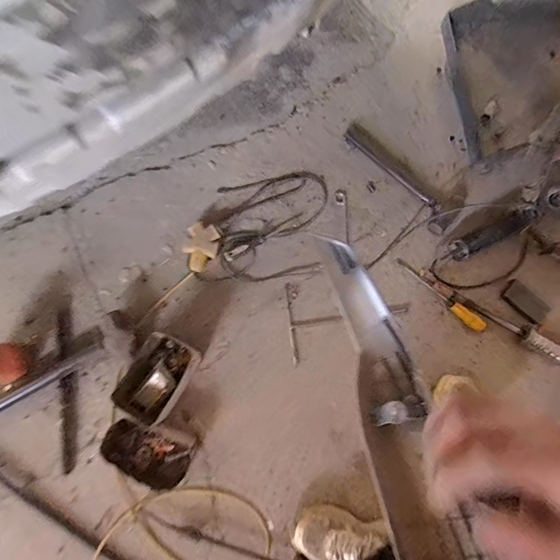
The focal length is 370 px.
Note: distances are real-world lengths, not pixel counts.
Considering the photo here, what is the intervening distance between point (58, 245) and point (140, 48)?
716 millimetres

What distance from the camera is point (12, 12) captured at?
25.3 centimetres

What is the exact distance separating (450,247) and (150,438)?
2.748 feet

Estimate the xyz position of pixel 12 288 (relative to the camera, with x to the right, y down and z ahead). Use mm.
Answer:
(-646, 19, 886)

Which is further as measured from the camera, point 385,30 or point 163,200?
point 385,30

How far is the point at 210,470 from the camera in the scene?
32.74 inches

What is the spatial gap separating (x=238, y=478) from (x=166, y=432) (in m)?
0.20

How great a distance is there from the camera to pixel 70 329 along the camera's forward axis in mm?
878

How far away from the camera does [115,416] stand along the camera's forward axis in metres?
0.86

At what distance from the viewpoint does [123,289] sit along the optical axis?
2.959 feet

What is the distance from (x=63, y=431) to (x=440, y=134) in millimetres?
1209

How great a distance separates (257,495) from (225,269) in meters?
0.52

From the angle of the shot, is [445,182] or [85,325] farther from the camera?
[445,182]

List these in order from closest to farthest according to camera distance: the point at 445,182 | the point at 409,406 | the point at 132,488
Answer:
1. the point at 409,406
2. the point at 132,488
3. the point at 445,182

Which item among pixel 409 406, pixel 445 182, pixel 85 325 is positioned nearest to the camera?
pixel 409 406

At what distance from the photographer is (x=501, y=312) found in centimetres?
90.3

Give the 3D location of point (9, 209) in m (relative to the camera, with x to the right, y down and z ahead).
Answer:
(-0.353, -0.092, 0.479)

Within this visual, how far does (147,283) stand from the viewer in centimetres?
90.6

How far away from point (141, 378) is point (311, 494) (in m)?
0.45

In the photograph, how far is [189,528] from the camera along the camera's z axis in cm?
79.7

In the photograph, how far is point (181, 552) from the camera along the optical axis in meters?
0.80

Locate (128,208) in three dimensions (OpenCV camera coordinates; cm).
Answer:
(-39.4, -18.6, 95.6)

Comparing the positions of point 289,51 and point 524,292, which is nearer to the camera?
point 524,292
